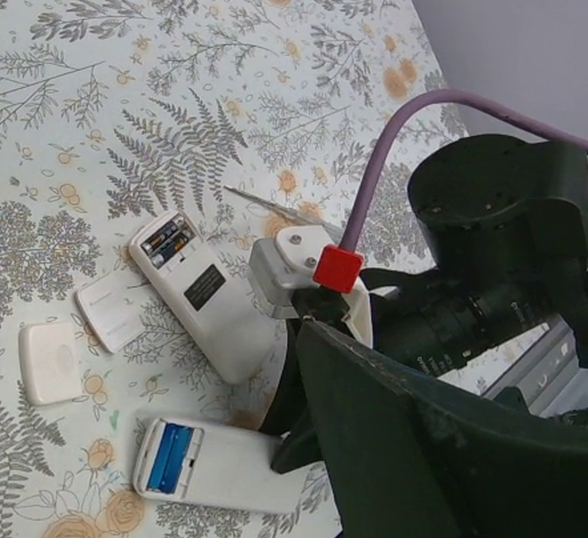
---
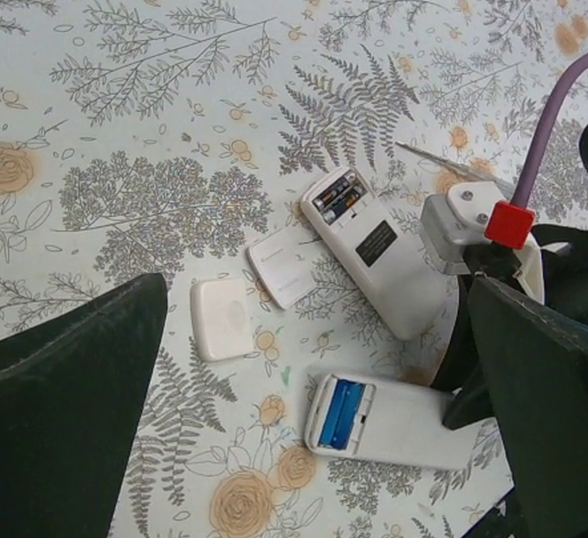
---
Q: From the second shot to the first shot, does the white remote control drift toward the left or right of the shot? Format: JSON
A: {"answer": "left"}
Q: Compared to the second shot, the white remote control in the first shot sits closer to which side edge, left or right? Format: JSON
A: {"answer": "left"}
